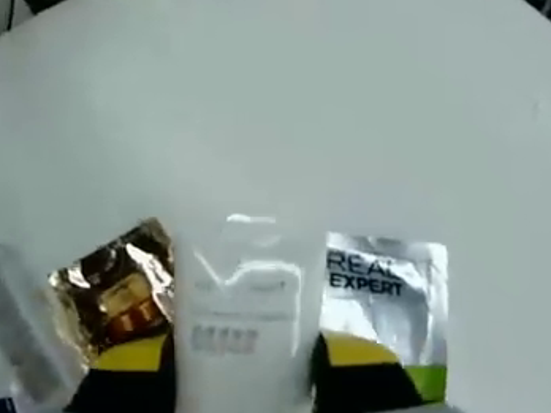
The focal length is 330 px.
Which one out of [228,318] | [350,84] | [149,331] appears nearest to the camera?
[228,318]

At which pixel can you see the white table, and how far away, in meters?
(377, 81), 0.233 meters

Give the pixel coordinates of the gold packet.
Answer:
(114,279)

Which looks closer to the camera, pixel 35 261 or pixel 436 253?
pixel 35 261

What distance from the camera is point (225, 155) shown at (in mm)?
182

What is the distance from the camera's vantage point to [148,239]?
0.149 metres

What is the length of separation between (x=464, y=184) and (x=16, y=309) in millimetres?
260

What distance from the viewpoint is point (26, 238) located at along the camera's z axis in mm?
141

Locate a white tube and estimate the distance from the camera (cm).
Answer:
(244, 334), 10.2 cm

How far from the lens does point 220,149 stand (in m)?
0.183

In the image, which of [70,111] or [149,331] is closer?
[149,331]

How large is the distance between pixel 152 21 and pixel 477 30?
391 mm

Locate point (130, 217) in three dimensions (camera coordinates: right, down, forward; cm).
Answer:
(-7.3, 0.6, 15.6)

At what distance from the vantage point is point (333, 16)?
277 millimetres

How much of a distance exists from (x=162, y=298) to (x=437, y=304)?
13.5 centimetres

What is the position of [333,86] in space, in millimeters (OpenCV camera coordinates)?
(42, -85, 222)

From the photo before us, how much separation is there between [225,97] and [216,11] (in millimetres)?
120

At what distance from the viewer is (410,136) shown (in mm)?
208

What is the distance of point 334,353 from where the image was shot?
95mm

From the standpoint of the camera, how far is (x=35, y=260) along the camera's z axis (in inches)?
5.37
